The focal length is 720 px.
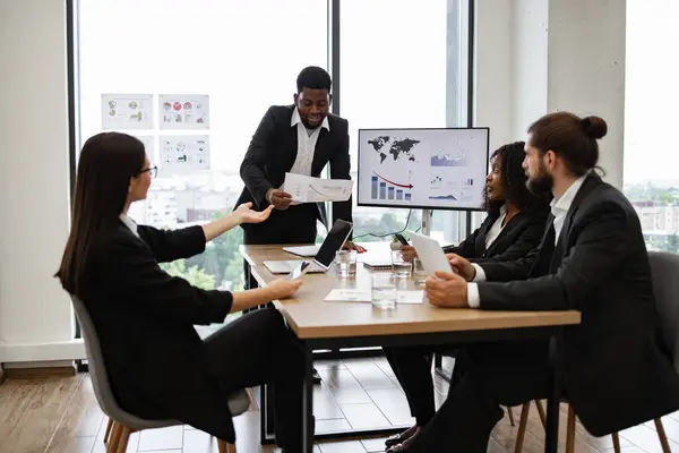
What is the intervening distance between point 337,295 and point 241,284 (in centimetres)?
230

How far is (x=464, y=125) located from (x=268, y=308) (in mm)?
2627

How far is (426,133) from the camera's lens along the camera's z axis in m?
3.43

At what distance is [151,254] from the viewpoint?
191 cm

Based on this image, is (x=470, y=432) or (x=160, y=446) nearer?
(x=470, y=432)

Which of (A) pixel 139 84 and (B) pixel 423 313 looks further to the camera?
(A) pixel 139 84

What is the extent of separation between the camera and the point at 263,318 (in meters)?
2.21

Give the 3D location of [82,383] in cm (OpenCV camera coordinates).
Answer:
(-140, 85, 389)

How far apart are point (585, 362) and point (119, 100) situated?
3074mm

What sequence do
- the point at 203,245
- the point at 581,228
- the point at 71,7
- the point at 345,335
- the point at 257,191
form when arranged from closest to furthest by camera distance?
the point at 345,335, the point at 581,228, the point at 203,245, the point at 257,191, the point at 71,7

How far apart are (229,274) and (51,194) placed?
3.65 ft

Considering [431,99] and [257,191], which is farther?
[431,99]

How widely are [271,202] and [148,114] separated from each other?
4.39 ft

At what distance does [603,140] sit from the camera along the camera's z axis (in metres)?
3.95

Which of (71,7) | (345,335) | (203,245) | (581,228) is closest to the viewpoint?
(345,335)

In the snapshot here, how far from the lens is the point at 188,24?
4184 mm

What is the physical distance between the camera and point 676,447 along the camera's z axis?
2.92m

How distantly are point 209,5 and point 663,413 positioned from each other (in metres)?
3.29

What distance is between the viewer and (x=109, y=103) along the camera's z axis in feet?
13.5

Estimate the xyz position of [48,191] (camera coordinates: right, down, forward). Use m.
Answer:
(-1.62, -0.19, 3.99)

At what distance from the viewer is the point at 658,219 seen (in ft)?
13.4

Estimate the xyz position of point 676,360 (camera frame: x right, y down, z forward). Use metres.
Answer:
(1.01, 0.40, 2.16)

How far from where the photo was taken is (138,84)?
4.14 meters
